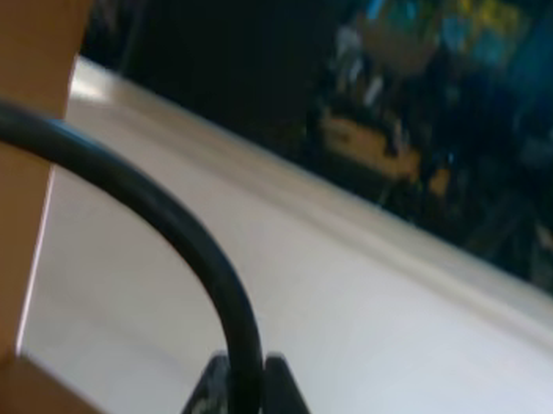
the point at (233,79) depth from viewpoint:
117.5 cm
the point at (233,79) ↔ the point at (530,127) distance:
63.9 cm
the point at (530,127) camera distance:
103.4 cm
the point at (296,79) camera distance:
114.7 cm
